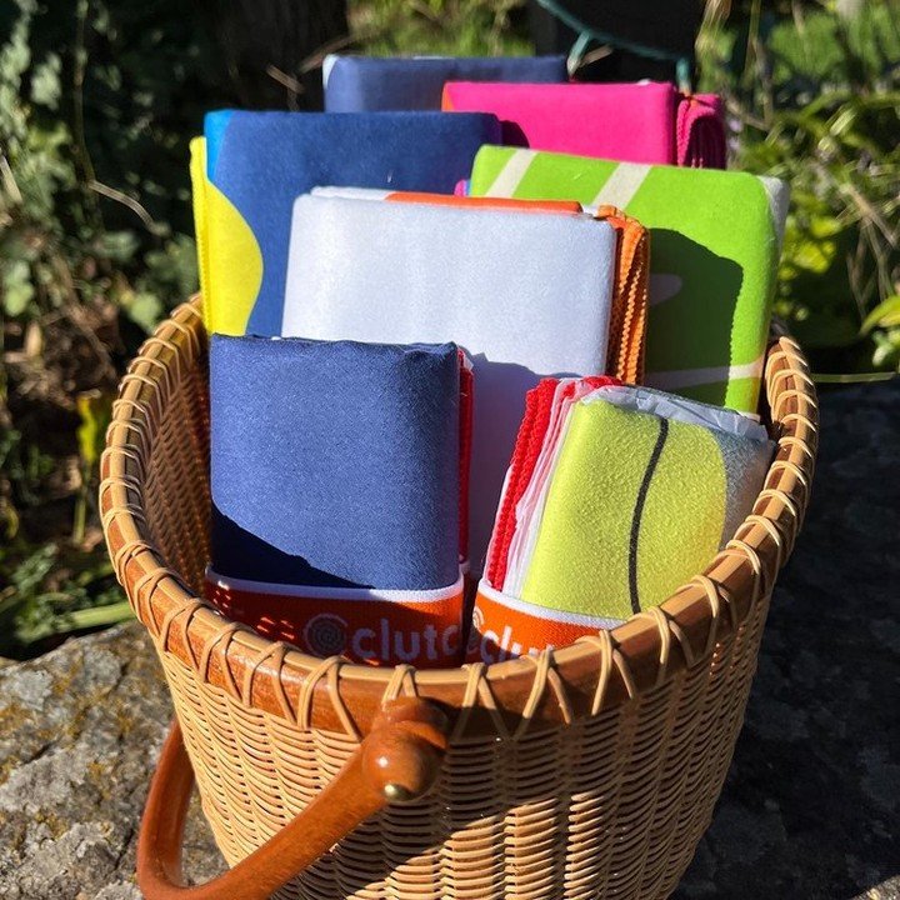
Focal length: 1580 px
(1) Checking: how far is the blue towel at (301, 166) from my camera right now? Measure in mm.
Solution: approximately 698 millimeters
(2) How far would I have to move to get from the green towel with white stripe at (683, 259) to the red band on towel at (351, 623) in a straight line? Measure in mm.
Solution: approximately 213 millimeters
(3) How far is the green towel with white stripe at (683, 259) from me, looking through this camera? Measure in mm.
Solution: approximately 670 millimeters
